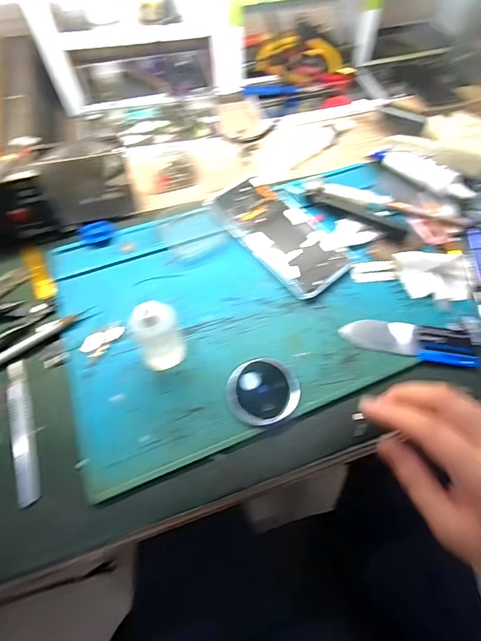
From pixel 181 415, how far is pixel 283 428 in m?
0.09

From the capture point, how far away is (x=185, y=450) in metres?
0.33

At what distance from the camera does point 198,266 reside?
1.313ft

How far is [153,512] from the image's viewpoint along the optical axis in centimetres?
31.1

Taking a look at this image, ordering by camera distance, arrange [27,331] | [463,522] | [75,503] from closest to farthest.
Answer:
[463,522], [75,503], [27,331]

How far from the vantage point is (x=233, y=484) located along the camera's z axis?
0.32 metres

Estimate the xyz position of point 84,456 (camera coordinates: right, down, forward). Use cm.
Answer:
(-12.0, 10.3, 32.6)

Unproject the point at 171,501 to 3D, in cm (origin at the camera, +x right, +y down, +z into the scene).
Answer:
(-5.1, 13.4, 31.3)

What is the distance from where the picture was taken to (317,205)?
424mm

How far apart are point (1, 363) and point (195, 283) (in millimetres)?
182

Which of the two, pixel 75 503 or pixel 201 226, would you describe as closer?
pixel 75 503

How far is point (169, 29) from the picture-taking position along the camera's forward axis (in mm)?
462

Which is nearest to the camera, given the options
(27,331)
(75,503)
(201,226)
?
(75,503)

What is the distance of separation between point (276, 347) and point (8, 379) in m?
0.23

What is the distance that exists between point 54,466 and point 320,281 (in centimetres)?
27.5

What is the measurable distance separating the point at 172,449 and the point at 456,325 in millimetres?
280

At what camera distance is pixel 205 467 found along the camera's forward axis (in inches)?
12.67

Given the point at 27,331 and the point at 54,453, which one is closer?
the point at 54,453

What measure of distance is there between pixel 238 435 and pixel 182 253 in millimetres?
188

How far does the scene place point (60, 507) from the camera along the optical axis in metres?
0.31

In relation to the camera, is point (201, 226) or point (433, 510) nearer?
point (433, 510)

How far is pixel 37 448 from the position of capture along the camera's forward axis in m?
0.33

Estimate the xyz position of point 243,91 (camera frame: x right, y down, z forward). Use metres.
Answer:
(0.004, -0.322, 0.516)
